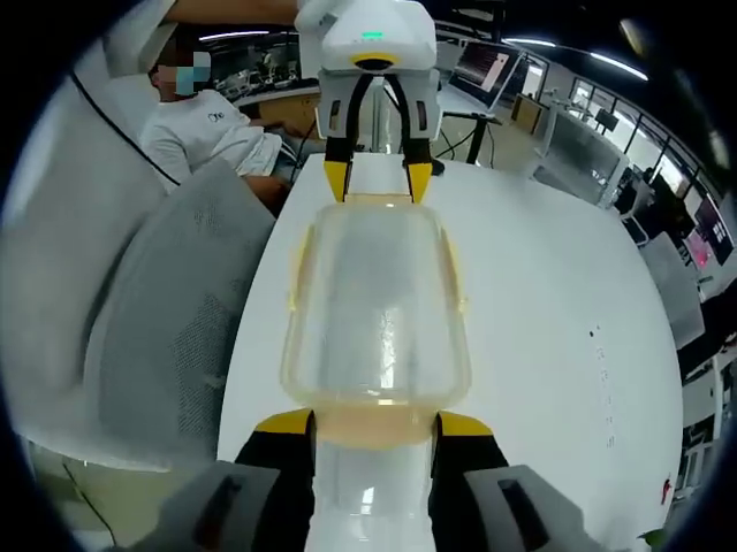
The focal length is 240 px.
(1) Order the surface at (557,268) and the surface at (378,159) by distance to the camera: which is closest?
A: the surface at (557,268) B: the surface at (378,159)
Solution: A: the surface at (557,268)
(2) Order the surface at (516,222) and the surface at (205,308) by distance to the camera: which is closest?
A: the surface at (516,222) B: the surface at (205,308)
Solution: B: the surface at (205,308)
(3) Order the surface at (544,305) and the surface at (349,96) by distance to the camera: which is closest?
A: the surface at (544,305) B: the surface at (349,96)
Solution: B: the surface at (349,96)
(4) Say the depth of the surface at (407,139).
A: 17.4 cm B: 4.5 cm C: 8.9 cm
Solution: A: 17.4 cm
(5) What distance is there between the surface at (349,96) and the surface at (205,308)?
A: 48.2 cm B: 20.8 cm C: 31.6 cm
Solution: C: 31.6 cm
